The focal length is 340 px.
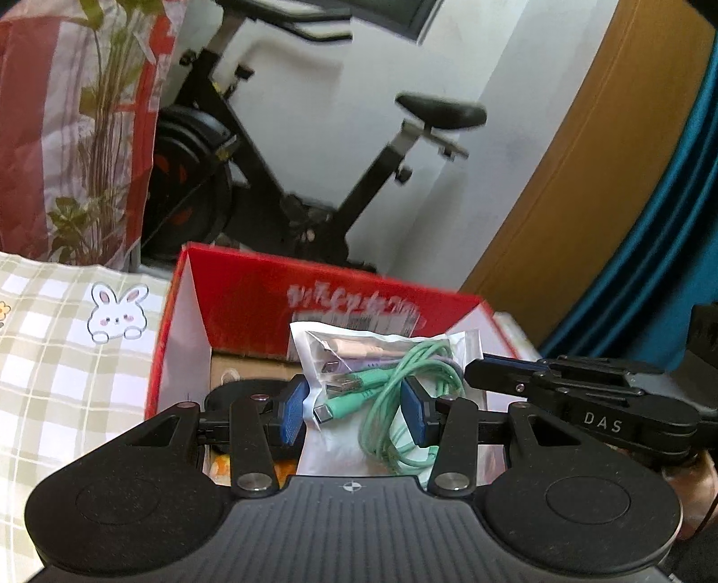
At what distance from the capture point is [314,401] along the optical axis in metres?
0.14

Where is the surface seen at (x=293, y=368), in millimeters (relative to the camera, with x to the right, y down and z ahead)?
(-63, 67, 342)

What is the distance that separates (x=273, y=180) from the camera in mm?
891

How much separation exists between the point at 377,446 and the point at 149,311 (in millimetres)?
304

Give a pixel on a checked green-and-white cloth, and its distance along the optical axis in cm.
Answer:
[67, 359], 23.4 cm

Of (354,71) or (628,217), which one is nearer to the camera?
(628,217)

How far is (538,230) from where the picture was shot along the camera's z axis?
63.4 cm

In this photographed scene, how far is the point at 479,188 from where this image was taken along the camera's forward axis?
91.7 cm

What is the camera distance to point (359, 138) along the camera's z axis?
1076mm

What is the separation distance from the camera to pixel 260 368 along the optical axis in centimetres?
32.5

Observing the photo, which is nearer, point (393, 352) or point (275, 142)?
point (393, 352)

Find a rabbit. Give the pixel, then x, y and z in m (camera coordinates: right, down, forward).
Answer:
(119, 314), at (-0.256, 0.011, 0.303)

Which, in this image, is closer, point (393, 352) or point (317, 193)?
point (393, 352)

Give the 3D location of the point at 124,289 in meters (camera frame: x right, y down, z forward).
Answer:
(-0.272, -0.018, 0.332)

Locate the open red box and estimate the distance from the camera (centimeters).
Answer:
(251, 292), 27.6 centimeters

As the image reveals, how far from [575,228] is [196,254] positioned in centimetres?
74.1

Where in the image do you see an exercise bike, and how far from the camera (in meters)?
(256, 170), 0.866 meters

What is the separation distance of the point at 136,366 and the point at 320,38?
102.5 cm

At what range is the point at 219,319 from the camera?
287mm

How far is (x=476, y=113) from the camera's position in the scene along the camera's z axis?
27.82 inches

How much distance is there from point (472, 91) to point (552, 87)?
39.6 cm
